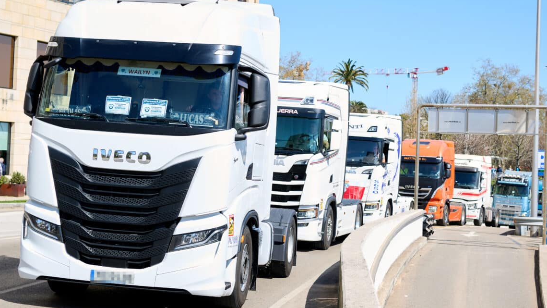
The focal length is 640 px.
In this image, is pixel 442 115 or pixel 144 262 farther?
pixel 442 115

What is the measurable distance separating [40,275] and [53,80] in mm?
2177

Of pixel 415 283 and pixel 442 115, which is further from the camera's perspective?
pixel 442 115

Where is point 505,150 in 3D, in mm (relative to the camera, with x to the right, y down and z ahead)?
(25821, -375, 71245)

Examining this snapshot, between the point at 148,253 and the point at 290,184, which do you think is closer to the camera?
the point at 148,253

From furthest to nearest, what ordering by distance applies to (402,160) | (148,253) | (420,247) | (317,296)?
(402,160), (420,247), (317,296), (148,253)

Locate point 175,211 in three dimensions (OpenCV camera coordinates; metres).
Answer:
(-1.03, 0.61, 6.76)

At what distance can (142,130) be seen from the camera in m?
6.83

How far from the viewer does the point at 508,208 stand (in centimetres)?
3778

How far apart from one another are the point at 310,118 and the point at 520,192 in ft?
90.1

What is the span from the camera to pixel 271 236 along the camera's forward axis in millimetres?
9254

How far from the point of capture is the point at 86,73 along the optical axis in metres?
7.19

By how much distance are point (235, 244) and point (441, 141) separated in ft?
76.1

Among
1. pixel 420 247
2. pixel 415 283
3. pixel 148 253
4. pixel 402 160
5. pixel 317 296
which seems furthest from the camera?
pixel 402 160

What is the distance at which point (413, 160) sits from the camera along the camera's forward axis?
27.8 metres

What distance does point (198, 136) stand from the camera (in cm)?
680

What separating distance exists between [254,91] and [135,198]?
1.81 metres

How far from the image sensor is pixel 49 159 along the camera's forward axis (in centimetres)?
694

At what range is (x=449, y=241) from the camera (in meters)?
20.2

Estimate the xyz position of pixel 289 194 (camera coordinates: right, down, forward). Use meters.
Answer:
(0.33, 0.85, 13.56)

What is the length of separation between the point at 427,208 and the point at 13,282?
70.4 feet

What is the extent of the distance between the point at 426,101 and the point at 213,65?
220 ft

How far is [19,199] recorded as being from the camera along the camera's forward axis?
2503cm
